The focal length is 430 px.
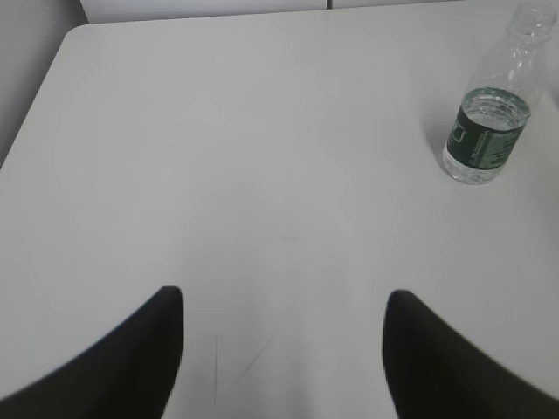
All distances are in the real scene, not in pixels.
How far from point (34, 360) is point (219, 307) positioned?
0.490 ft

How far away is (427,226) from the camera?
1.350 feet

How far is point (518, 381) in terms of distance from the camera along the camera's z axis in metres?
0.078

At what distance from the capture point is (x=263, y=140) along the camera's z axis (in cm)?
49.5

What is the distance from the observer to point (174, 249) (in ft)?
1.332

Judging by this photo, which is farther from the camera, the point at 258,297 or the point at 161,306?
the point at 258,297

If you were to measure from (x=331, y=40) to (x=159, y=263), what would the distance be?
1.330 ft

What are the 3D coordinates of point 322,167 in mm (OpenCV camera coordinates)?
(47, -30, 465)

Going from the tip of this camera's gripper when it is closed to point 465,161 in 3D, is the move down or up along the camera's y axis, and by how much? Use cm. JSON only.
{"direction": "up", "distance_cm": 6.4}

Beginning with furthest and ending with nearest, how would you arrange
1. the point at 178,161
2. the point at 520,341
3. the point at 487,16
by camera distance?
the point at 487,16 > the point at 178,161 > the point at 520,341

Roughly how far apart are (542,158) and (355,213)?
215mm

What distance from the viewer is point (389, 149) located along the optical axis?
47.7 cm

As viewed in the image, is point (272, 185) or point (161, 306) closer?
point (161, 306)

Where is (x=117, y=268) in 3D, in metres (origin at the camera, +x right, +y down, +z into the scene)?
(-0.148, 0.067, 0.396)

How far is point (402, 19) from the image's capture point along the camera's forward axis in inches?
25.30

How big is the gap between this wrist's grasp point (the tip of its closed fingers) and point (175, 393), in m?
0.249

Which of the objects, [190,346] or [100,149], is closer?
[190,346]

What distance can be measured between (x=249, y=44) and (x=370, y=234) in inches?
13.92

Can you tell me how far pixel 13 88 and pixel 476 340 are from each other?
592 millimetres

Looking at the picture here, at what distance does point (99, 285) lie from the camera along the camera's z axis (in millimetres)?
385

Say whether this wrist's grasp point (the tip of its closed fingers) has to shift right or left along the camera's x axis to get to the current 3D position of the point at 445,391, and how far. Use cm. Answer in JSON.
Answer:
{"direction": "right", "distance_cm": 2.9}

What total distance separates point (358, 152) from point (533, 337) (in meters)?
0.237

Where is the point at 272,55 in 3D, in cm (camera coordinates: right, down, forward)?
(-0.9, -19.5, 60.1)

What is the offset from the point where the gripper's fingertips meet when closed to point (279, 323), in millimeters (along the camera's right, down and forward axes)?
(-3, 75, 236)

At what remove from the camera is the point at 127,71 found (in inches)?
23.11

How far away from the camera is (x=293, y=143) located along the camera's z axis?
0.490 metres

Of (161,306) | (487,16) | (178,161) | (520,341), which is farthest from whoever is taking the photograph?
(487,16)
